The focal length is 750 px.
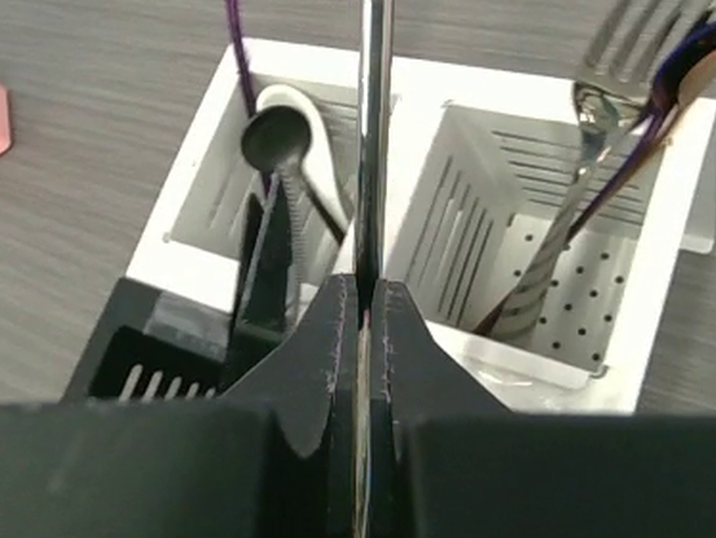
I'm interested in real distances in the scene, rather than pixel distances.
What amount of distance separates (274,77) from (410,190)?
0.081 m

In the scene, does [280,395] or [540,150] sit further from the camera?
[540,150]

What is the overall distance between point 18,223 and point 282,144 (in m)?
0.289

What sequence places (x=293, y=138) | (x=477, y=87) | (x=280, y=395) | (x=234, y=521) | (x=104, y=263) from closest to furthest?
(x=234, y=521)
(x=280, y=395)
(x=477, y=87)
(x=293, y=138)
(x=104, y=263)

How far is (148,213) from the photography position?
0.468 m

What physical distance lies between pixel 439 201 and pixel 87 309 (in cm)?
27.7

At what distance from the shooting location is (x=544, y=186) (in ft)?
0.979

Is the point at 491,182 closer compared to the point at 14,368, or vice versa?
the point at 491,182

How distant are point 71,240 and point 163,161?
0.079m

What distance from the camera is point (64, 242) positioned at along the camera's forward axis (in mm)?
488

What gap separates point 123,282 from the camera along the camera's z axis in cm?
28.7

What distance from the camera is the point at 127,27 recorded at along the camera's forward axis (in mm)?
533

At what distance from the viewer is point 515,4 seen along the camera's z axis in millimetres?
410

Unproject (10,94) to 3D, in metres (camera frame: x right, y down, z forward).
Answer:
(-0.261, -0.131, 0.561)

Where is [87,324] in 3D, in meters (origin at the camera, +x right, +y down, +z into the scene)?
(-0.163, 0.033, 0.458)

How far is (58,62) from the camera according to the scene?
1.806 feet

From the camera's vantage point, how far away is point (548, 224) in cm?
33.7

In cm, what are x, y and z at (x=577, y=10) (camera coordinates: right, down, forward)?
(11.9, -14.0, 39.3)

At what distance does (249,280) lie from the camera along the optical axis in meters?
0.199

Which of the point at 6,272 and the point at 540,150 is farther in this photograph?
the point at 6,272

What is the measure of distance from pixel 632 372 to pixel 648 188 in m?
0.063

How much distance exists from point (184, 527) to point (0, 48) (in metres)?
0.642

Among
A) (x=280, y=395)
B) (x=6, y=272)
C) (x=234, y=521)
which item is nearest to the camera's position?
(x=234, y=521)
